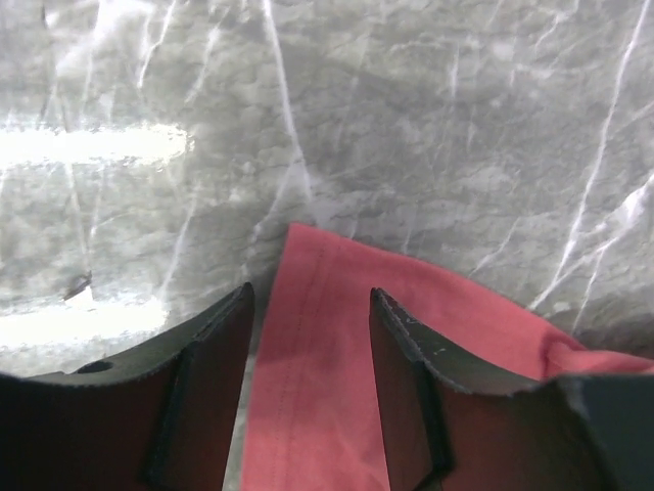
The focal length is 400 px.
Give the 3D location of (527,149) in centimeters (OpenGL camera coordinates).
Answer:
(8.3, 4.0, -16.3)

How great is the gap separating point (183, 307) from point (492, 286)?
5.07 inches

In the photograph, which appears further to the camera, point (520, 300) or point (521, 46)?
point (520, 300)

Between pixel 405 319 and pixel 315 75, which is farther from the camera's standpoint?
pixel 315 75

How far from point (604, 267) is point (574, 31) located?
0.342ft

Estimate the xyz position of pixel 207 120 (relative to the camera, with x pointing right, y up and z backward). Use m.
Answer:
(-0.040, 0.043, -0.136)

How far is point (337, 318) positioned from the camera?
16.3cm

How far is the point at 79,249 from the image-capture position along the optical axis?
137 millimetres

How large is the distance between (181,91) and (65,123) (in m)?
0.038

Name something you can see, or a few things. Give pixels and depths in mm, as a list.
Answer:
- coral t-shirt [318, 408]: 171 mm
- tabletop [408, 124]: 150 mm

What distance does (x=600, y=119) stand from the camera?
0.548ft

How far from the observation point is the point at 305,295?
0.516ft

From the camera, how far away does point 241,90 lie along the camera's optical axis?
13.6 centimetres

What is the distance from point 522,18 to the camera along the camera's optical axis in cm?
15.0

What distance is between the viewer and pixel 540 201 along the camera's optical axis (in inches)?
6.69

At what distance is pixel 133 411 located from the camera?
0.060 m

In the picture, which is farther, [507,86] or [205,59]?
[507,86]

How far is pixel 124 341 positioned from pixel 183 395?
0.081 m
